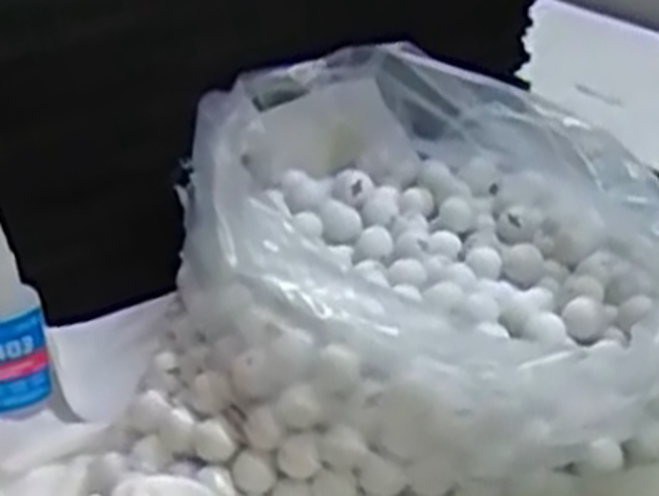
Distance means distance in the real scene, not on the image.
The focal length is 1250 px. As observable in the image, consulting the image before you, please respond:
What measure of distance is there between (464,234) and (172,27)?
0.524 feet

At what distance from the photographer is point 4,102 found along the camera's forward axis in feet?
1.728

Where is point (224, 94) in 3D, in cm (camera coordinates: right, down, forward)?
(-4.8, -7.0, 57.8)

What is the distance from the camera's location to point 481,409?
407mm

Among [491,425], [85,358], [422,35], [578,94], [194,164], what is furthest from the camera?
[578,94]

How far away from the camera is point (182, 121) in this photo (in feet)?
1.883

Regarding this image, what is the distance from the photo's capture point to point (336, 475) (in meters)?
0.438

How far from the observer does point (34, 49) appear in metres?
0.526

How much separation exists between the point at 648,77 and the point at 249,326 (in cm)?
44.6

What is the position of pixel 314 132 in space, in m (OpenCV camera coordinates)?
(-0.007, -0.055, 0.608)

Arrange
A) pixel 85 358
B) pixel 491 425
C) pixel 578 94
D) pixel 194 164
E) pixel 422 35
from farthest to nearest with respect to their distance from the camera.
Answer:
pixel 578 94 > pixel 422 35 > pixel 85 358 > pixel 194 164 > pixel 491 425

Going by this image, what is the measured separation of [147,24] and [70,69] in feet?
0.139

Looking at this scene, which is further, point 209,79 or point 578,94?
point 578,94

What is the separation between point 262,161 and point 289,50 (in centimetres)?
5.3

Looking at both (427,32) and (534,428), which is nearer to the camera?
(534,428)

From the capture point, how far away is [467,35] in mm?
670

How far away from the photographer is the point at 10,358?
519mm

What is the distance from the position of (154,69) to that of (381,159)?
0.381 feet

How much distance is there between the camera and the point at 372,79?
1.956ft

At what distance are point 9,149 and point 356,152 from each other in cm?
16.3

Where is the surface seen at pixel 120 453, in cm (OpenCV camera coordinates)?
(-7.8, 7.7, 46.9)

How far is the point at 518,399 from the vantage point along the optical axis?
1.335 ft
